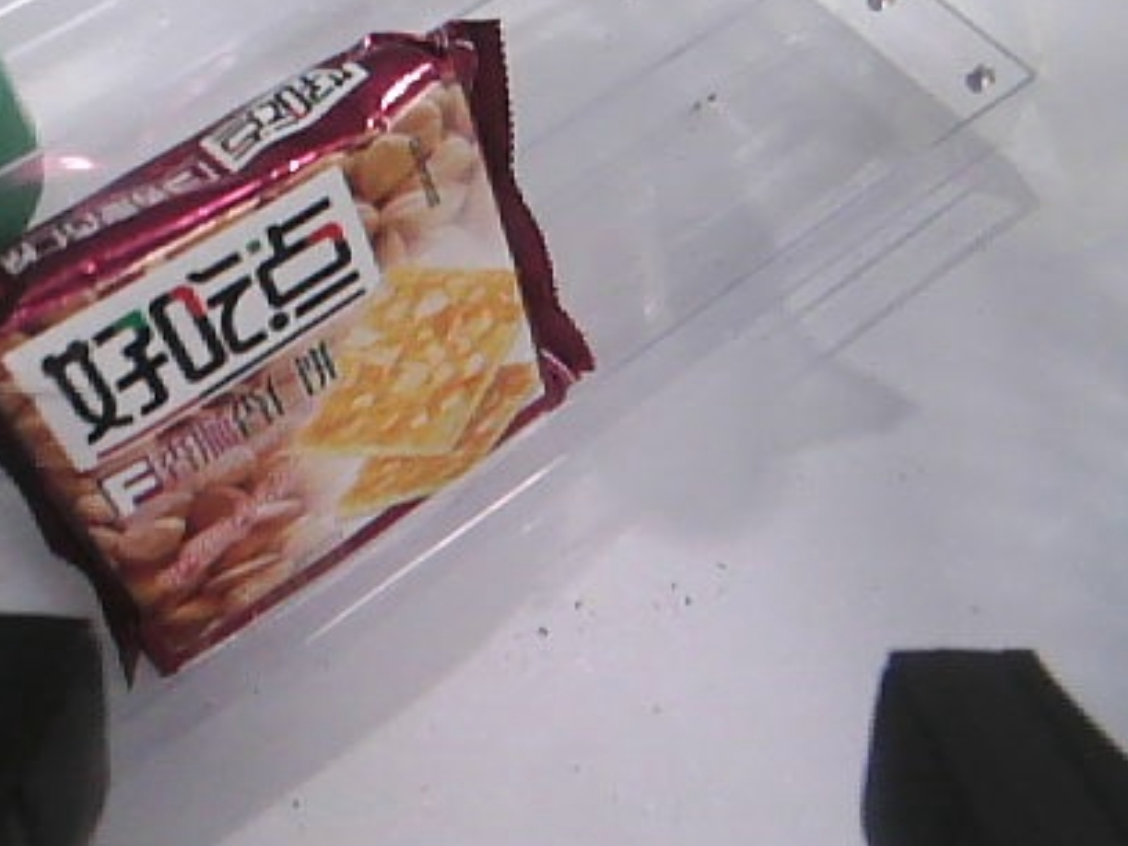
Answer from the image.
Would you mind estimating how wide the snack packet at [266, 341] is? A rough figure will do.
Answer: 5 inches
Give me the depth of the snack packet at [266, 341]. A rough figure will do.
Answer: 12 inches
